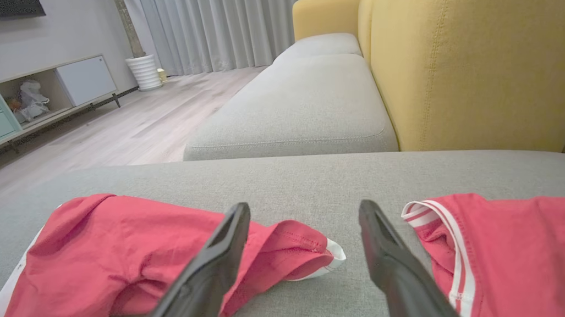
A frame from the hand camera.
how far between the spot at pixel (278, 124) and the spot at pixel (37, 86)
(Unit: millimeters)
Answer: 2582 millimeters
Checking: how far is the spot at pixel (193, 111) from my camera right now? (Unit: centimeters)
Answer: 233.2 centimeters from the camera.
